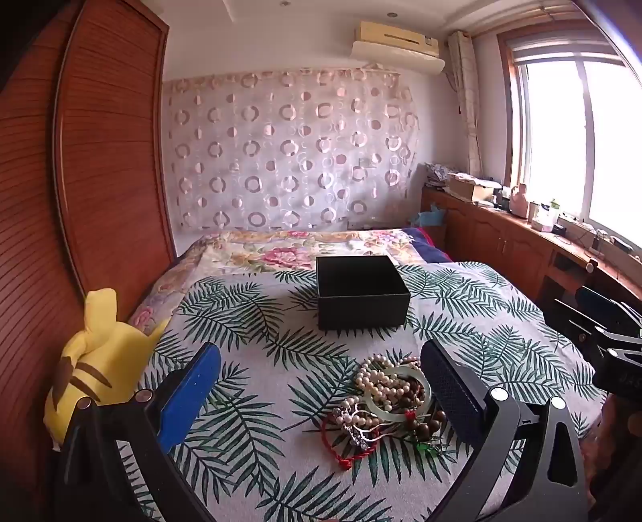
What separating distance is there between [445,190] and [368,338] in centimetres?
207.1

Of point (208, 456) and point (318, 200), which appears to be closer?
point (208, 456)

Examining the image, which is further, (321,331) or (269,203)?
(269,203)

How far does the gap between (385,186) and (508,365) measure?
84.32 inches

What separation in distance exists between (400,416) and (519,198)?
1816 mm

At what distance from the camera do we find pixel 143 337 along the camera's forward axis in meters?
0.507

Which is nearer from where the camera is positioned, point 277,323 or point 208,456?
point 208,456

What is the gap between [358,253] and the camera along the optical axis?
1319 mm

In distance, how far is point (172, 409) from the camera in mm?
61

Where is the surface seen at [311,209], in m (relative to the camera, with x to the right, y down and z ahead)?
(-0.081, -0.587, 2.198)

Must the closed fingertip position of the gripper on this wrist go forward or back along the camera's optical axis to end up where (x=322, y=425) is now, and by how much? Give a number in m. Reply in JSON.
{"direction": "forward", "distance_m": 0.084}

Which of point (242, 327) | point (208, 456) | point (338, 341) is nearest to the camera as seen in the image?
point (208, 456)

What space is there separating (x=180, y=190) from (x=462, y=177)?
2429 mm

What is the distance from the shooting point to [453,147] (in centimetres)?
202.5

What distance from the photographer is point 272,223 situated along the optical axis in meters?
2.202

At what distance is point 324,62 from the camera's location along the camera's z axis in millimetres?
1579

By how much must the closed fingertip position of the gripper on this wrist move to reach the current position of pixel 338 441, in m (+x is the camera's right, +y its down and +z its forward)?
(0.018, 0.127, 0.067)

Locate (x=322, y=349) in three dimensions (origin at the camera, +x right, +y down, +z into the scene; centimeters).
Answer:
(0.3, 10.0, 31.2)

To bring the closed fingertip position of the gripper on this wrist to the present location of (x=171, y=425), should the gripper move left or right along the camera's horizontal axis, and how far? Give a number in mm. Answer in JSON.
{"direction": "left", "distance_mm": 48}

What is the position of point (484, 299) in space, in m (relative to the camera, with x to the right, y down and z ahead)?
(0.313, 0.050, 0.396)

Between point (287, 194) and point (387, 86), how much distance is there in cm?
139.6

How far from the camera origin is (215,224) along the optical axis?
211.9 centimetres

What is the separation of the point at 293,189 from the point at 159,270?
137.0cm

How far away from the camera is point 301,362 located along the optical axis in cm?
29.4

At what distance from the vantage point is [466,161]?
181.9 centimetres

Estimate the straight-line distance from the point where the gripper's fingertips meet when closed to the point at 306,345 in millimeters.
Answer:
200

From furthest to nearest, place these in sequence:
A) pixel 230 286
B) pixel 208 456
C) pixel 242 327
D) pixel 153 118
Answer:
pixel 153 118, pixel 230 286, pixel 242 327, pixel 208 456
